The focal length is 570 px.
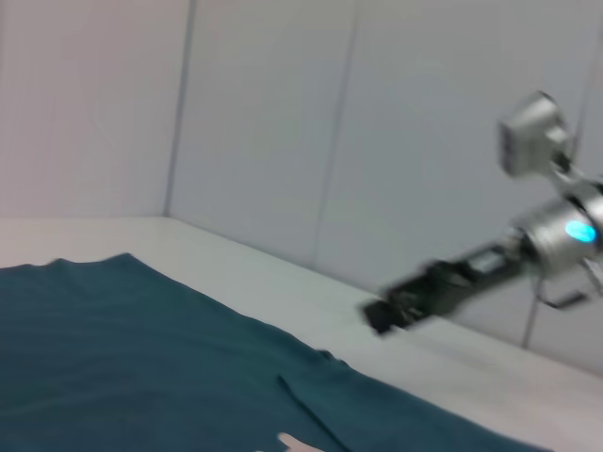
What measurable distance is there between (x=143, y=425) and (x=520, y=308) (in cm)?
61.6

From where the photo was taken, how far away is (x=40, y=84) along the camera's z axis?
0.982 m

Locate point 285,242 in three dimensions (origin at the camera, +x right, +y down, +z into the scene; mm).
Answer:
(-18, 24, 1106)

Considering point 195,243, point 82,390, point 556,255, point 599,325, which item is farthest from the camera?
point 195,243

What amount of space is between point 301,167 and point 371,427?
640 mm

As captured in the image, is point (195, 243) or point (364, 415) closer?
point (364, 415)

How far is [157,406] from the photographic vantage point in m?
0.477

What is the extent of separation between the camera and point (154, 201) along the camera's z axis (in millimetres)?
1242

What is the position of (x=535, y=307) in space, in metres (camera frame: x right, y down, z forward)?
(0.352, 0.114, 0.848)

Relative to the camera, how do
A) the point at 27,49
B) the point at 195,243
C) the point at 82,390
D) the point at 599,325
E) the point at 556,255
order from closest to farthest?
the point at 82,390 → the point at 556,255 → the point at 599,325 → the point at 27,49 → the point at 195,243

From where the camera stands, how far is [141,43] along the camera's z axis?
1.120 m

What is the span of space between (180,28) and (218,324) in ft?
2.422

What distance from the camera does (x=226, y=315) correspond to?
71.6 cm

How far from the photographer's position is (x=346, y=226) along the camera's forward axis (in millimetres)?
1031

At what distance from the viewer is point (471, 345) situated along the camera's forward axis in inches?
32.21

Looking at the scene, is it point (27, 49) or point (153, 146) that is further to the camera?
point (153, 146)

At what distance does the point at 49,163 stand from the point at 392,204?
610 millimetres

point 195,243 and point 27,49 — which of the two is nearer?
point 27,49

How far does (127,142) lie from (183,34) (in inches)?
10.07

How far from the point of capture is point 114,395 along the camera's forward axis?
481 millimetres

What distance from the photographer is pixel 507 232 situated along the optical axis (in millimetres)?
874

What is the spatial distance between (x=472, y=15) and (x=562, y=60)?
15.5 centimetres

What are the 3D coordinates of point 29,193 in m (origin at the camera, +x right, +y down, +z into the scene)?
(-0.465, -0.064, 1.015)
